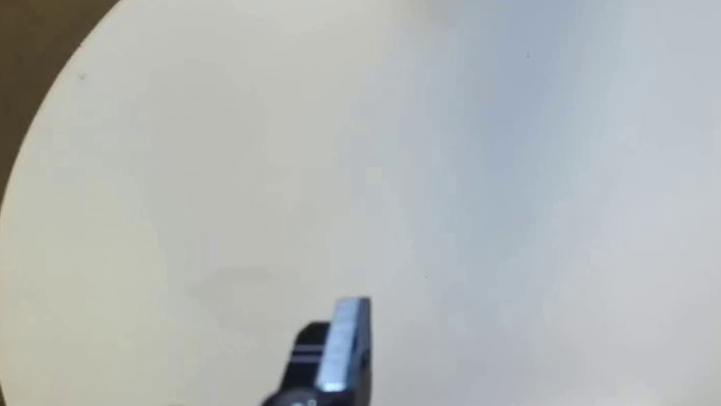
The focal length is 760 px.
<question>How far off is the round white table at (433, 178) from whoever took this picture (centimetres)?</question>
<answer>74 cm</answer>
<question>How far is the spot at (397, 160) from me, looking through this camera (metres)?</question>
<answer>0.73 m</answer>
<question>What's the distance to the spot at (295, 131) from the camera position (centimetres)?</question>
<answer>72 cm</answer>
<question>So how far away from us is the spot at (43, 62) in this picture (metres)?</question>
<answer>1.41 m</answer>
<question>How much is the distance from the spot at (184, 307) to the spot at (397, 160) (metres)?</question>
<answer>0.25 m</answer>
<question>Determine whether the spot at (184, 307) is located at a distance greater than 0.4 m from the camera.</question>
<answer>Yes</answer>
